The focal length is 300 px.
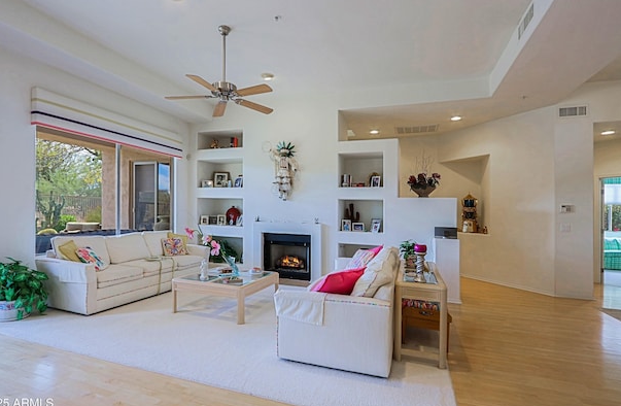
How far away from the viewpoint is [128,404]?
6.81 feet

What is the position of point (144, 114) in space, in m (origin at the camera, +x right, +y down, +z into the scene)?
(-3.05, -1.62, 5.62)

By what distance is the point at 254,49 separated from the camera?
4092mm

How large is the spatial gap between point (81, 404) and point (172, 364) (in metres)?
0.65

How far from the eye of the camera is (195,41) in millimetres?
3917

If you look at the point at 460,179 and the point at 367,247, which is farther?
the point at 460,179

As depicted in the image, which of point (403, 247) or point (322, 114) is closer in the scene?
point (403, 247)

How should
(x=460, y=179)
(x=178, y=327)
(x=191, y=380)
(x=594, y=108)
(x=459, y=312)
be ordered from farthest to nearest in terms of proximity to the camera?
1. (x=460, y=179)
2. (x=594, y=108)
3. (x=459, y=312)
4. (x=178, y=327)
5. (x=191, y=380)

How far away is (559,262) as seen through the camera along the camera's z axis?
194 inches

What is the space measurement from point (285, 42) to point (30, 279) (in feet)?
13.8

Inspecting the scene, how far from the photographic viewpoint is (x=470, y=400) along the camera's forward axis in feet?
7.07

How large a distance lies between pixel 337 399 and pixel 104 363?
2.03 metres

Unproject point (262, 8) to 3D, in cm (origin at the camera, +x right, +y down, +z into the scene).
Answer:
(-51, -206, 325)

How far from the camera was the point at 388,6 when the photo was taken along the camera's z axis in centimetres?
319

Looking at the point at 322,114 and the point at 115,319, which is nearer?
the point at 115,319

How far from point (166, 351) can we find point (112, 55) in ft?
13.2

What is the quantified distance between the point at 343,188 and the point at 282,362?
3500mm

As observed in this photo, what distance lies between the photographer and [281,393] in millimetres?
2199

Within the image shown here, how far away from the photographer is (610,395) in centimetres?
225

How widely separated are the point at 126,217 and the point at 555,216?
758cm

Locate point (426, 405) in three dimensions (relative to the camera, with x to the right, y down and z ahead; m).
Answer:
(0.79, 1.38, 2.06)

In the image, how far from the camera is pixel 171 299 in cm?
447

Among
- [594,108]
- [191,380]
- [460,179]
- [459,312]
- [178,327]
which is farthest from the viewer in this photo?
[460,179]
